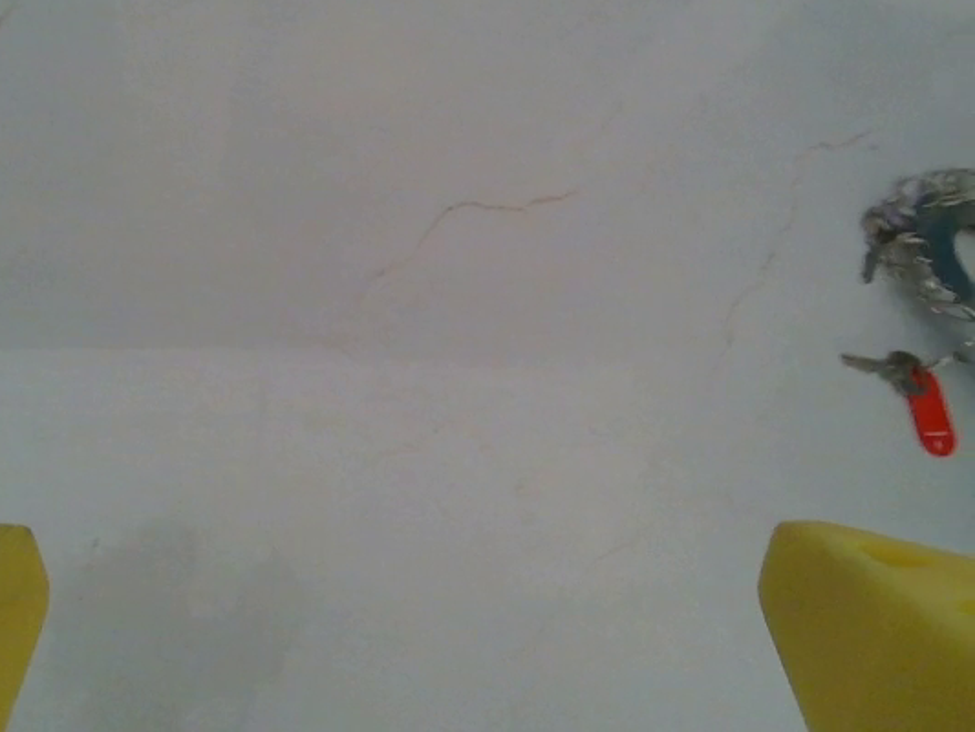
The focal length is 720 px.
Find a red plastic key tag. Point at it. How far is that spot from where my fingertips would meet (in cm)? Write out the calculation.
Where the fingertips would meet: at (402, 559), depth ≈ 9.4 cm
Red plastic key tag: at (928, 407), depth ≈ 38.0 cm
Ahead = object depth − fingertip depth = 38.0 − 9.4 = 28.6 cm
Right of the fingertips ≈ 28.5 cm
Down from the fingertips ≈ 2.7 cm
Total distance = √(ahead² + right² + down²) = √(28.6² + 28.5² + 2.7²) = 40.5 cm
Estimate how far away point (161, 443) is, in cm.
26.3
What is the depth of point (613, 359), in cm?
33.3
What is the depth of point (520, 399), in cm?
31.2
